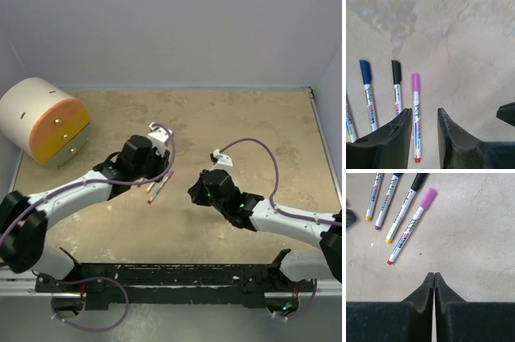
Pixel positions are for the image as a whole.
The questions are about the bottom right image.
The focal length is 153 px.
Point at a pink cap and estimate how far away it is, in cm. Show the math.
Location: (428, 198)
Endpoints: (422, 207), (433, 189)
Size in the image = √((433 - 422)² + (207 - 189)²) = 21 px
Physical size ≈ 3.1 cm
Depth = focal length × physical size / size in the image = 153 × 3.1 / 21 = 22.6 cm
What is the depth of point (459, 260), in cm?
21.4
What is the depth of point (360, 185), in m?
0.312
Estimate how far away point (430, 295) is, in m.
0.090
